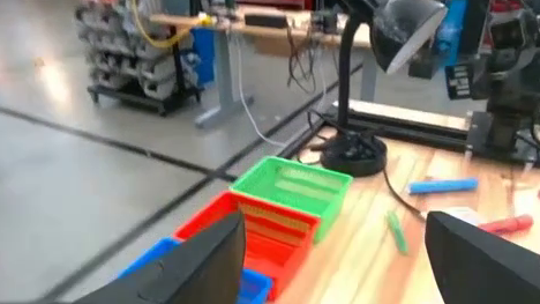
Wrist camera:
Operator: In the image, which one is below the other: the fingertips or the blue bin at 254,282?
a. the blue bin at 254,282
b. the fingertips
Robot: a
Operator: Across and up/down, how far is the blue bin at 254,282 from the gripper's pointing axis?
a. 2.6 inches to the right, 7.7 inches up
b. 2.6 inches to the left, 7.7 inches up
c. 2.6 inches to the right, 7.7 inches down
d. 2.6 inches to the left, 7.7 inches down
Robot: d
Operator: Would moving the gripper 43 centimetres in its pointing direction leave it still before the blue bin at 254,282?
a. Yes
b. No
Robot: b
